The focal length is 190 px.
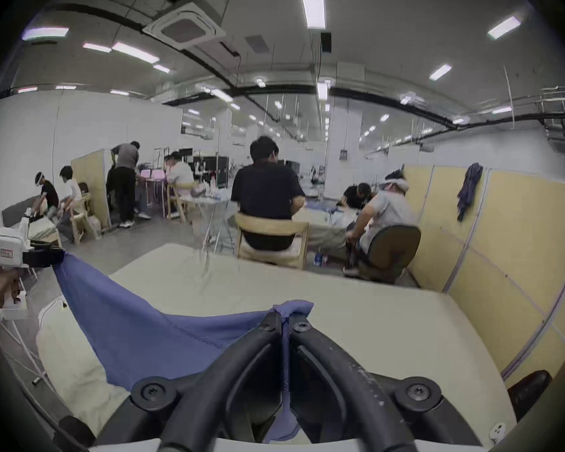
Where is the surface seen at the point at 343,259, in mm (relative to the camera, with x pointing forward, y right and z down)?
(2084, 709, 383)

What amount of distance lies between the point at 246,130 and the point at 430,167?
6.80 meters

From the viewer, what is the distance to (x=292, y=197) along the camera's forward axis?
4.075ft

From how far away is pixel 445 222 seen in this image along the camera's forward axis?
1405mm

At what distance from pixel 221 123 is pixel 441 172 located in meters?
7.36

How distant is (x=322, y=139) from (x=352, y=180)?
1.93m

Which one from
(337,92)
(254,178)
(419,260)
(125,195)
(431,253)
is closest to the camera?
(254,178)

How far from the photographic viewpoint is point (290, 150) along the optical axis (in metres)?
6.81

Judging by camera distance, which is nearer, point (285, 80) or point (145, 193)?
point (145, 193)

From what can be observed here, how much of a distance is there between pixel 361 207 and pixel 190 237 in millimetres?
2821

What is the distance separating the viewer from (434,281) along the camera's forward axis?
1.39 m

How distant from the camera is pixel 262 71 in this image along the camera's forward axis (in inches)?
199.26

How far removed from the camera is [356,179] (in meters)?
6.03

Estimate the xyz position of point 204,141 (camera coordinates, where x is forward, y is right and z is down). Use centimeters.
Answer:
(672.5, -317.5, -343.6)

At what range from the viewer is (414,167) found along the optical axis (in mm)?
2236

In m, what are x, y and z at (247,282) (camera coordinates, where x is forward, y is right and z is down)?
(0.916, -0.177, 0.286)

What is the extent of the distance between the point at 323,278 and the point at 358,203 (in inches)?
95.44

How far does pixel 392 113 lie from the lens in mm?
5745

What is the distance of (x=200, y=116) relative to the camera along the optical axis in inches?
251.82

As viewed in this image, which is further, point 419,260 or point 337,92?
point 337,92

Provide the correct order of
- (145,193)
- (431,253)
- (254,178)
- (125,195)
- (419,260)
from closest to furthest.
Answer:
(254,178), (431,253), (419,260), (125,195), (145,193)

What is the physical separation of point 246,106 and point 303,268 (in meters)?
7.48

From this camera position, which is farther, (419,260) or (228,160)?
(228,160)
